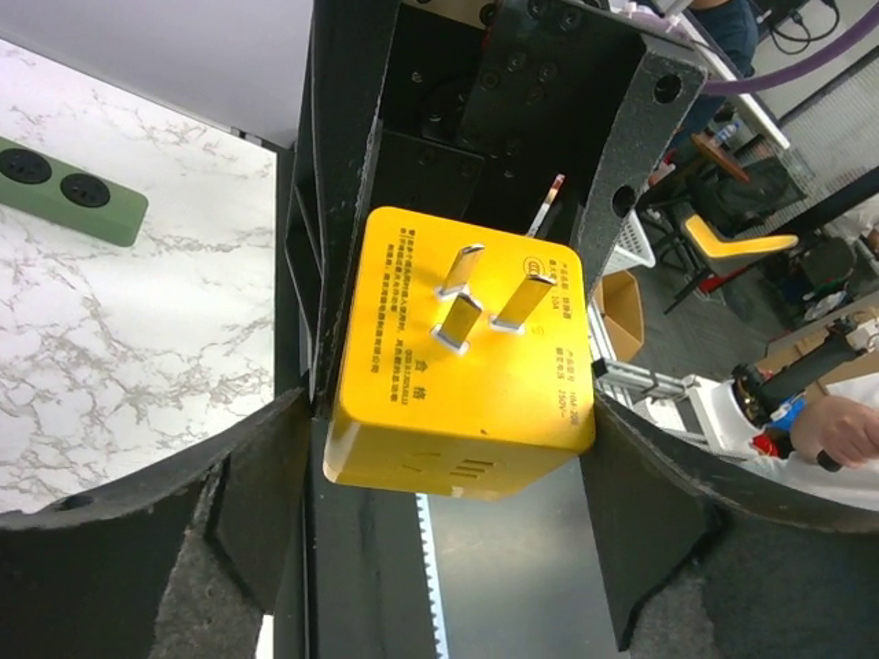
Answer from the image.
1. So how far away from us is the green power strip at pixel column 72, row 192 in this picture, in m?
0.457 m, roughly.
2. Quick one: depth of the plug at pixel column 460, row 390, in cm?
It's roughly 11.9 cm from the lens.
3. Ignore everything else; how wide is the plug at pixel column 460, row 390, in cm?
About 5.8 cm across.
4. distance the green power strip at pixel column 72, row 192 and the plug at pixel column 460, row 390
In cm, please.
Around 48.7 cm.
